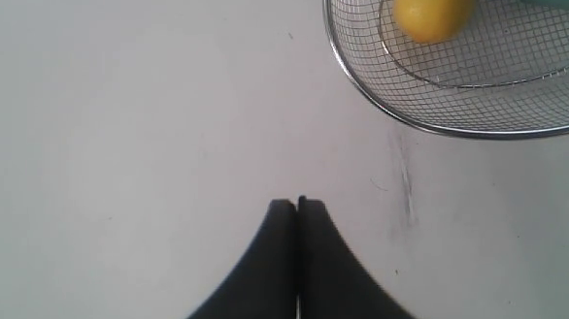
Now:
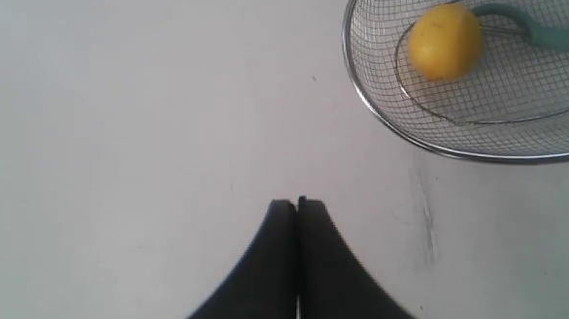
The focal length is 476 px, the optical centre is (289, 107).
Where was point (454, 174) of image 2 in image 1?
[435, 139]
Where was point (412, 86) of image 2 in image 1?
[396, 47]
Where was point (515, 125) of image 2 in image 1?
[500, 88]
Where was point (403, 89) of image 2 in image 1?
[386, 50]
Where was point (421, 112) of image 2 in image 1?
[405, 76]
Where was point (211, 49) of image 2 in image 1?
[178, 3]
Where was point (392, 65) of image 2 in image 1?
[376, 23]
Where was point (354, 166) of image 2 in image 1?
[334, 131]
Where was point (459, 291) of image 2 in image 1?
[434, 255]
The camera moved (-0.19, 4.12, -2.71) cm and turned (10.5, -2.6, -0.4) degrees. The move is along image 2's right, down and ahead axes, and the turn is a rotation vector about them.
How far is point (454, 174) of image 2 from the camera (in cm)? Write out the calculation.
In image 1: (435, 139)
Lens distortion: small
With the camera's turn undone = (435, 139) rotated by (-10.5, 2.6, 0.4) degrees = (463, 231)
Parallax in y = 231 − 174 = 57 px
Pixels from centre = 231 − 107 = 124 px
Depth = (focal length × move down − pixels from centre × move ahead) / parallax = (476 × 4.12 − 124 × (-2.71)) / 57 = (1961.12 − (-336.04)) / 57 = 2297.16 / 57 = 40.3 cm
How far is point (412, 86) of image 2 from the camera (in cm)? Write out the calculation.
In image 1: (396, 47)
Lens distortion: small
With the camera's turn undone = (396, 47) rotated by (-10.5, 2.6, 0.4) degrees = (418, 135)
Parallax in y = 135 − 86 = 49 px
Pixels from centre = 135 − 107 = 28 px
Depth = (focal length × move down − pixels from centre × move ahead) / parallax = (476 × 4.12 − 28 × (-2.71)) / 49 = (1961.12 − (-75.88)) / 49 = 2037 / 49 = 41.6 cm
